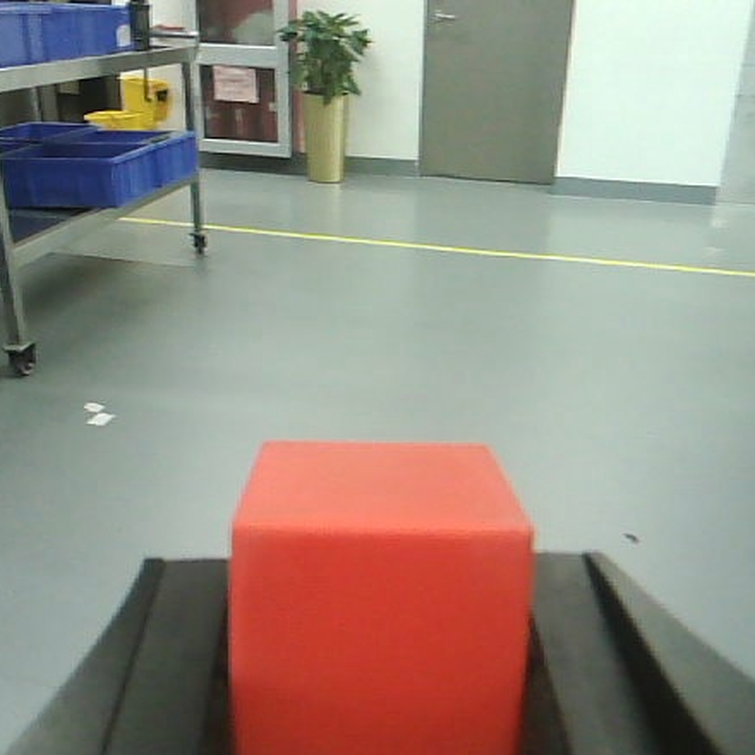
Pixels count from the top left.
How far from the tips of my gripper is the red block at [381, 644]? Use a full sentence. From the fingertips, the distance to the red block at [381, 644] comes to 2.7 cm.
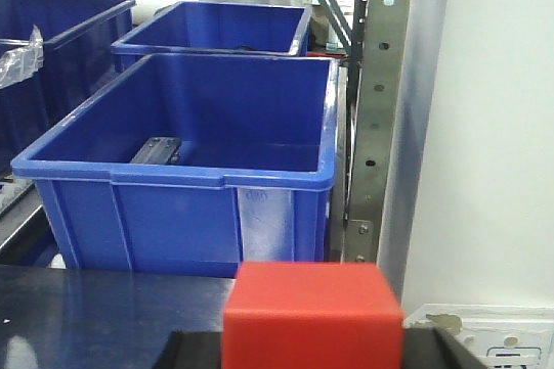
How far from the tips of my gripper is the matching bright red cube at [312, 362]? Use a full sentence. From the fingertips, the distance to the matching bright red cube at [312, 362] comes to 3.1 cm.
